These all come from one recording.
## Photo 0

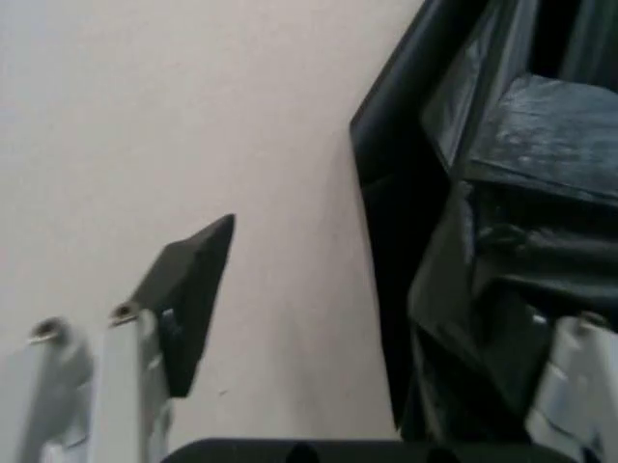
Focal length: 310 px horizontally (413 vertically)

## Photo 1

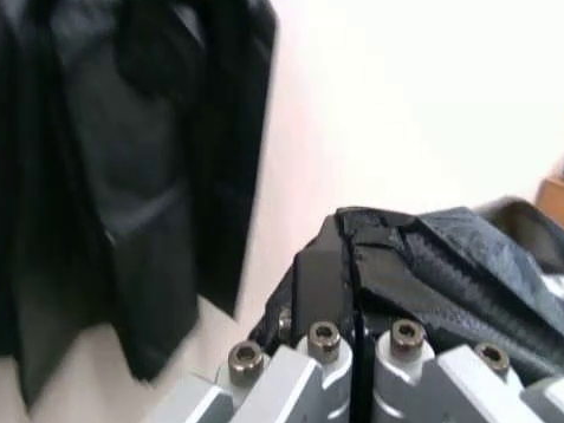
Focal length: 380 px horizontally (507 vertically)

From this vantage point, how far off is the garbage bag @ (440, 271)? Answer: Somewhere near 123 mm.
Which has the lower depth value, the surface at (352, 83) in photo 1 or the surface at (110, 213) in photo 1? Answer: The surface at (110, 213) in photo 1 is the nearer one.
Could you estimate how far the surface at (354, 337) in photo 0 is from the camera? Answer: Roughly 297 mm.
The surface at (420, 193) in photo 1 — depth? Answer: 860 mm, roughly.
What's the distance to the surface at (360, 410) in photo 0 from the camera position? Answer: The camera is 333 mm from the surface at (360, 410) in photo 0.
